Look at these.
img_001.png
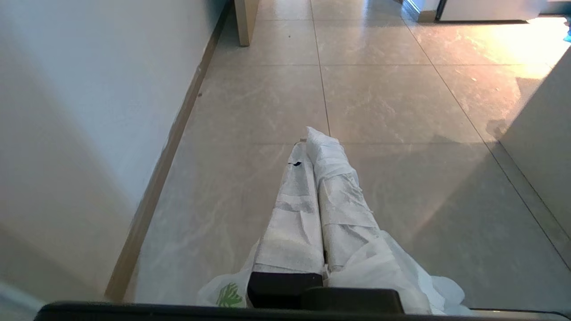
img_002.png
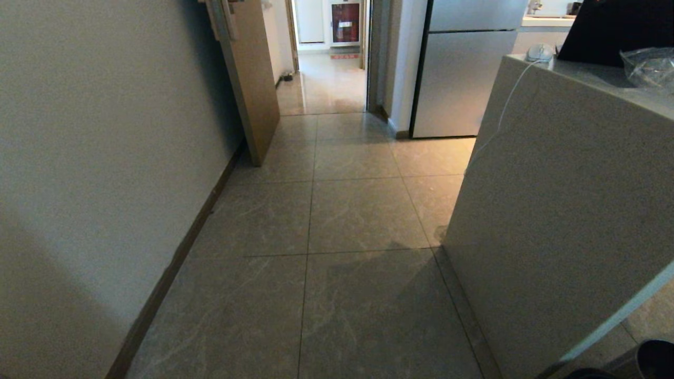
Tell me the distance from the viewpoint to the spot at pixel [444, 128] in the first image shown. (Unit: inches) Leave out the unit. 47.1
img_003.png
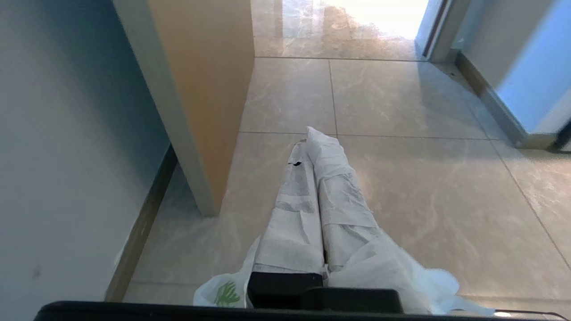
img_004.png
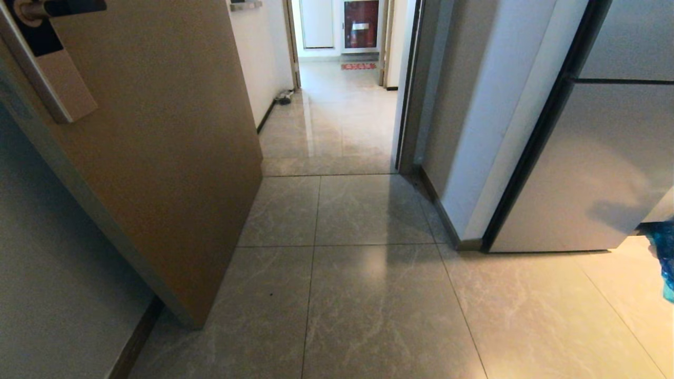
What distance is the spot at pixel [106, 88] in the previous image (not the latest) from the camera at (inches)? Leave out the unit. 26.9
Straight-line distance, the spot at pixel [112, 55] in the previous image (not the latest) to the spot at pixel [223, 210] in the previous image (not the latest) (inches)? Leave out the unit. 20.6
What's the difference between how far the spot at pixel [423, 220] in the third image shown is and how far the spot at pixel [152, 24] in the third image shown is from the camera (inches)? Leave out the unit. 17.2
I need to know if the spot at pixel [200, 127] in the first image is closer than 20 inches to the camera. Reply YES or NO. NO
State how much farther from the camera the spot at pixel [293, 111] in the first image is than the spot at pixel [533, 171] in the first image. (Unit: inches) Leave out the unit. 11.9
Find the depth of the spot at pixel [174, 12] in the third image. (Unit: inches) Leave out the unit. 21.0
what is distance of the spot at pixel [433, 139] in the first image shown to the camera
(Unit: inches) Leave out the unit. 45.3
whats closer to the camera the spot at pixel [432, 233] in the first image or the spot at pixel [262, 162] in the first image spot at pixel [432, 233] in the first image
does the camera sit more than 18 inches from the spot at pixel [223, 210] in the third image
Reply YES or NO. YES
